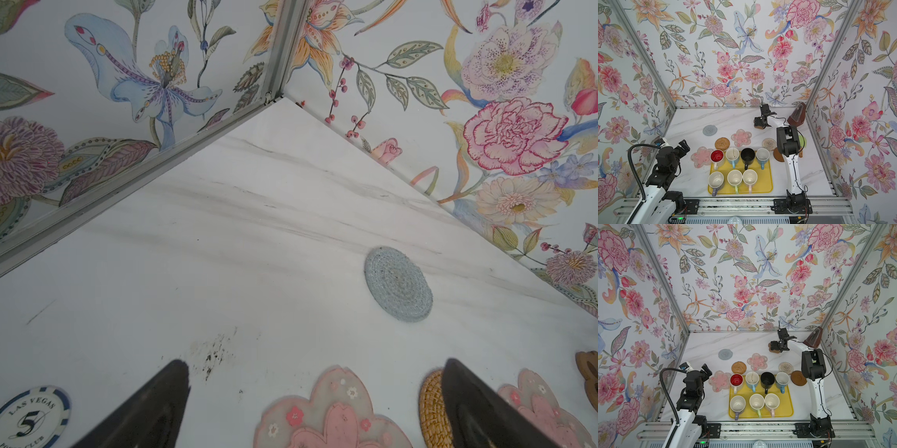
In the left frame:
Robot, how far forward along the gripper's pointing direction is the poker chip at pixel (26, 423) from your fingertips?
4.0 centimetres
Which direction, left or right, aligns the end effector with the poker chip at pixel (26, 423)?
left
